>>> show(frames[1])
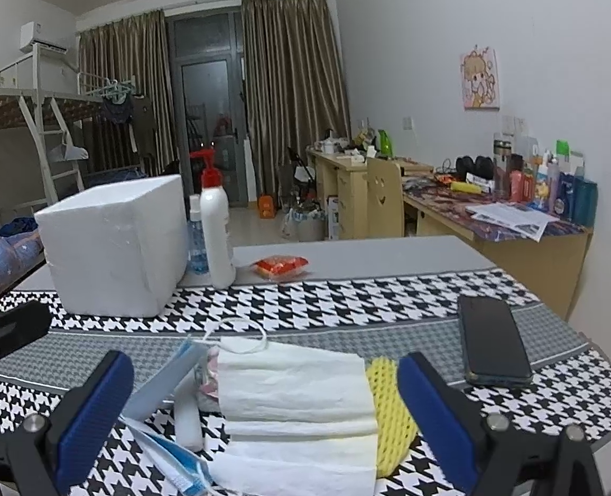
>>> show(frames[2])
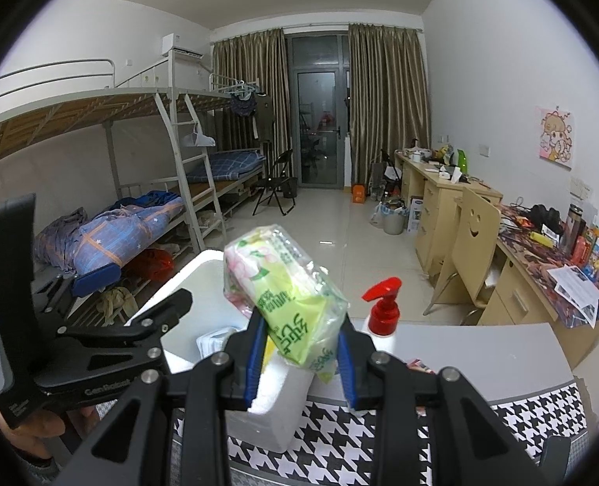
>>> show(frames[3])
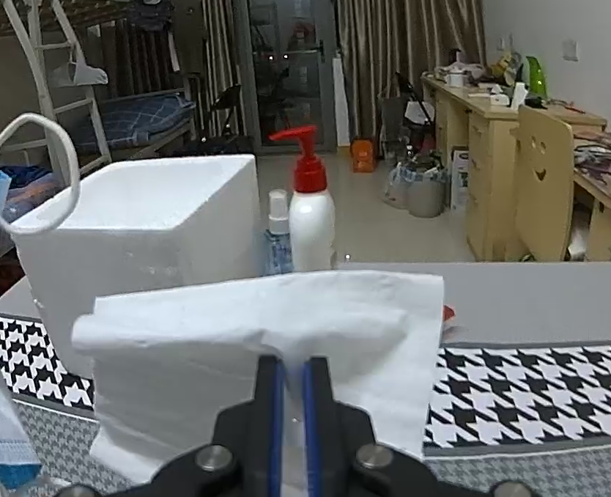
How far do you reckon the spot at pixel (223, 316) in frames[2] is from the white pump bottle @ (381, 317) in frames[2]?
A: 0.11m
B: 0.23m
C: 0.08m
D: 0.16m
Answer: B
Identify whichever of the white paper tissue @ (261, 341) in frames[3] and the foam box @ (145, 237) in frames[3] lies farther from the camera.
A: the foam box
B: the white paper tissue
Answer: A
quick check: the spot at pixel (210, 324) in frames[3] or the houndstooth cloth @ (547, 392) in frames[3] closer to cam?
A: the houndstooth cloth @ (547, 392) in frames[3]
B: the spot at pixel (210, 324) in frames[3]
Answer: B
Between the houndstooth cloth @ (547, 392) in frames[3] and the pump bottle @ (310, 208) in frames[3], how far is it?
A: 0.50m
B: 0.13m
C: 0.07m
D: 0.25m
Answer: D
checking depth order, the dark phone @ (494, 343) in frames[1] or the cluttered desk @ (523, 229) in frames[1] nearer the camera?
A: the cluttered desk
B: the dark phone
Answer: B
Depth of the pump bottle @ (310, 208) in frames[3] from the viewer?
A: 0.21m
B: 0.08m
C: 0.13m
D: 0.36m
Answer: D
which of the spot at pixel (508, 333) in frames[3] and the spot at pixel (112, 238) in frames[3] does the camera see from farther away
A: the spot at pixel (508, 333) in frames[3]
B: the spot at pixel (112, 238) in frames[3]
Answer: A
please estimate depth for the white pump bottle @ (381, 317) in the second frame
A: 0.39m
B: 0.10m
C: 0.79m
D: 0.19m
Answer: D
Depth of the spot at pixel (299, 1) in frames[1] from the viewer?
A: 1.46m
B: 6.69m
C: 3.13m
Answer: C
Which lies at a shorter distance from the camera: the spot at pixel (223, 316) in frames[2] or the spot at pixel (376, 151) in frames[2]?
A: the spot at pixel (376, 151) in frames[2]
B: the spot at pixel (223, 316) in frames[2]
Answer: B
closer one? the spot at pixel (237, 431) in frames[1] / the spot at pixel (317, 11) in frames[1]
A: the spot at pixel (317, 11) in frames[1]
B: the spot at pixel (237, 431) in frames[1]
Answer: B
